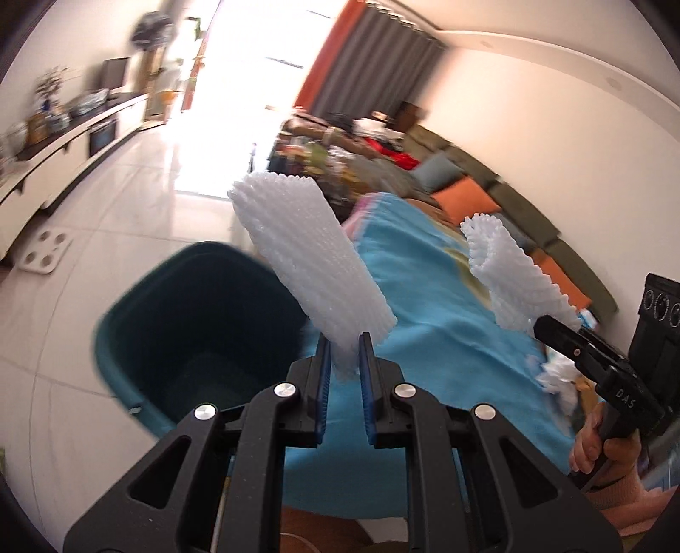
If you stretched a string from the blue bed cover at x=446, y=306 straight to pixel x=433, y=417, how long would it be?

26.4 cm

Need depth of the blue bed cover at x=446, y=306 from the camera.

30.5 cm

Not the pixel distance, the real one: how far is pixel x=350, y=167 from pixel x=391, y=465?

121.5 cm

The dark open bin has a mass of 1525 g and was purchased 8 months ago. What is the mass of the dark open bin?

1525 g

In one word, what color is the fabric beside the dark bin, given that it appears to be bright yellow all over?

Blue

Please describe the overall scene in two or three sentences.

The photo shows a bright living room with a pale tiled floor, a long low cabinet on the left and a sofa with orange cushions along the right wall. In the foreground, a black gripper is near a piece of white foam netting, beside a dark open bin and a surface covered in blue fabric. At the right, a hand holds another black gripping device near a second piece of white netting.

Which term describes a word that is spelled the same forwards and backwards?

A palindrome

